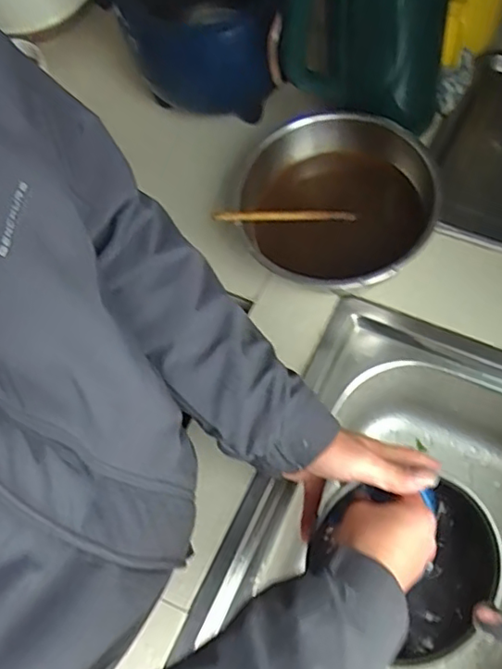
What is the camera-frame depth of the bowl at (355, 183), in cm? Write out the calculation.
Edge pixels: (238, 203), (439, 203)
True size across the view ≈ 23.1 cm
Size in pixels = 439 - 238 = 201 px
Focal length ≈ 590 px
Distance from the camera = focal length * true size / size in pixels = 590 * 23.1 / 201 = 67.8 cm
